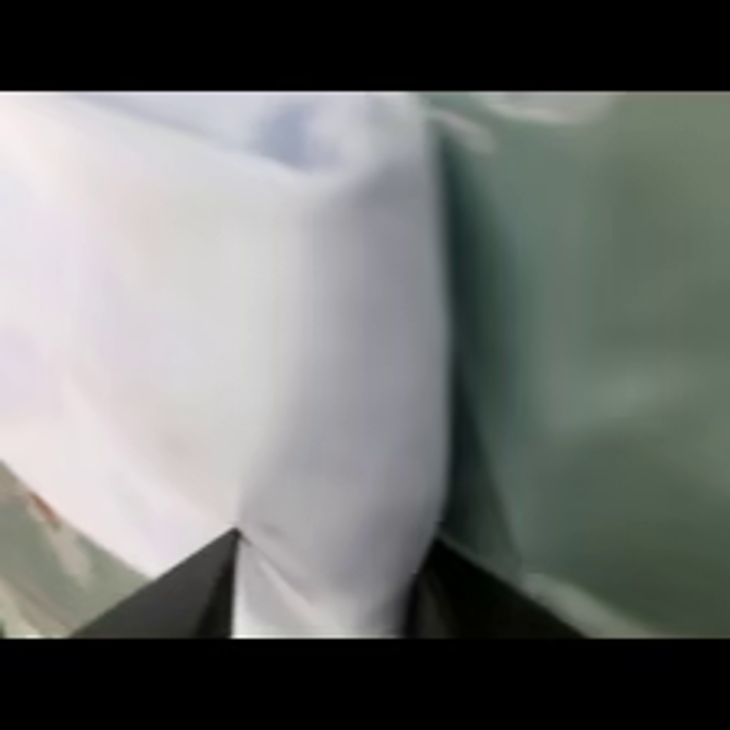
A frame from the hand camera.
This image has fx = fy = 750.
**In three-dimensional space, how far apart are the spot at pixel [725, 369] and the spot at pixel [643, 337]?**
12 mm

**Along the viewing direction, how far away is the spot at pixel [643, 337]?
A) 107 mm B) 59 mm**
A

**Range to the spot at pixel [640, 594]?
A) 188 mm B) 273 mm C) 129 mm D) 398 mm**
C

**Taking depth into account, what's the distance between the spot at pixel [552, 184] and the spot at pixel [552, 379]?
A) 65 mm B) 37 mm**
B

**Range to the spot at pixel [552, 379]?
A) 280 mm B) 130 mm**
B

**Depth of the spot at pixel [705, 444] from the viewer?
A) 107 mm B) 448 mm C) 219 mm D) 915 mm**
A

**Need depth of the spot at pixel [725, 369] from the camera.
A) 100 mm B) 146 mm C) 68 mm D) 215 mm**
A

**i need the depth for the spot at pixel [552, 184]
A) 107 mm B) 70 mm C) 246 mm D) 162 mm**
A

